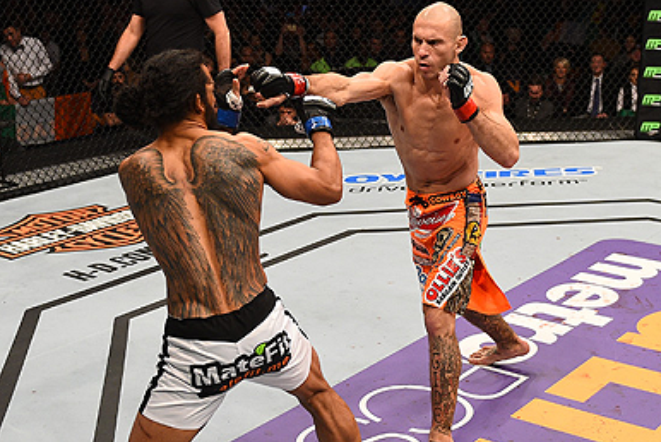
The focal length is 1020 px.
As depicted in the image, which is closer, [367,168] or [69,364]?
[69,364]

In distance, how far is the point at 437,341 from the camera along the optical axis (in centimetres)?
317

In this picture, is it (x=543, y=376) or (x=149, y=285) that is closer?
(x=543, y=376)

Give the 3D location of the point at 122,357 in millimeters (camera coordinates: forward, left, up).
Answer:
(4038, 805, -530)

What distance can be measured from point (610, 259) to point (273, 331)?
9.43 feet

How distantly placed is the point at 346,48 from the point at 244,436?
223 inches

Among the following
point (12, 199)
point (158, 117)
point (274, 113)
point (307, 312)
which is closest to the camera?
point (158, 117)

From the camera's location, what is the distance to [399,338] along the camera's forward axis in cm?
412

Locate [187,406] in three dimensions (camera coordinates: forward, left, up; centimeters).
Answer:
(238, 33, -43)

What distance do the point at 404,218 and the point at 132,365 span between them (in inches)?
81.2

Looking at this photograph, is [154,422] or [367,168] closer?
[154,422]

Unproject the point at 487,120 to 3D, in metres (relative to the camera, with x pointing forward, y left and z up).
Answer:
(2.98, -0.46, 0.29)

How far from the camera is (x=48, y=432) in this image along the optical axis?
11.4 ft

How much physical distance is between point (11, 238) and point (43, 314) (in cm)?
113

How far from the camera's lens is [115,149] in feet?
23.2

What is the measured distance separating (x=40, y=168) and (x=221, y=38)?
190 cm

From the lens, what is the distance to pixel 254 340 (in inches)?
94.7

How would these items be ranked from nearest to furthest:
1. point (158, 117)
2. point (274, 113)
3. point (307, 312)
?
1. point (158, 117)
2. point (307, 312)
3. point (274, 113)

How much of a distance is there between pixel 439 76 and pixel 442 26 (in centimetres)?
15

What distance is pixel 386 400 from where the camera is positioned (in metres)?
3.61

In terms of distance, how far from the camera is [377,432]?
11.2ft

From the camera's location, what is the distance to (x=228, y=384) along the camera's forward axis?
2.40m

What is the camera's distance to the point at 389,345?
4.06m
